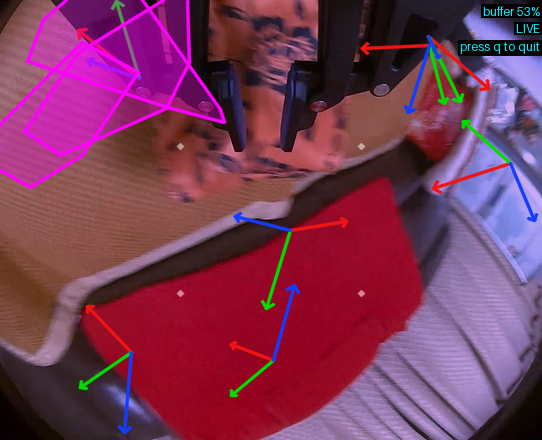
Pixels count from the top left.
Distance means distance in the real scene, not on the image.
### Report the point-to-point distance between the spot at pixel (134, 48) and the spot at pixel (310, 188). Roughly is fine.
48 centimetres.

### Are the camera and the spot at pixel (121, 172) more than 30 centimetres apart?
No.

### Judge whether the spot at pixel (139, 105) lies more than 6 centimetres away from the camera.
Yes.

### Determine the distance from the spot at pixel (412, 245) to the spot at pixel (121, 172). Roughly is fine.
77 centimetres.

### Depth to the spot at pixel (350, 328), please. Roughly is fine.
43 centimetres.

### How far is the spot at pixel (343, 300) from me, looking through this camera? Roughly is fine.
44 centimetres.

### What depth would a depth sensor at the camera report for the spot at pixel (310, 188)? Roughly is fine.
50 centimetres.

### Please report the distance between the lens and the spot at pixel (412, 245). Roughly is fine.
57 centimetres.

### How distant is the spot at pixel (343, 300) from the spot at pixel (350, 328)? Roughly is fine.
9 centimetres.

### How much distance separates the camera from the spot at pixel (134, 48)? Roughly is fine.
4 centimetres.

